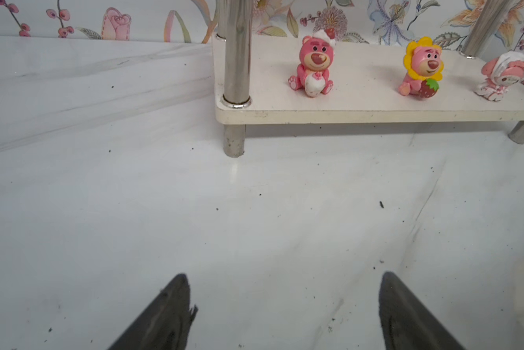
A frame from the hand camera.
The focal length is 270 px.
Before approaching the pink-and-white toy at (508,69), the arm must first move 29.3 cm right and 0.7 cm up.
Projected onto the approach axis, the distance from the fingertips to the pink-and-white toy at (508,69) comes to 27.9 cm.
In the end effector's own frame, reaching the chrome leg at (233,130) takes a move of 5.3 cm left, 3.1 cm down and 19.2 cm forward.
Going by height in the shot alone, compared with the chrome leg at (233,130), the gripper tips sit lower.
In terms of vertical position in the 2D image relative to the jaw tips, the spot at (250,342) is further down.
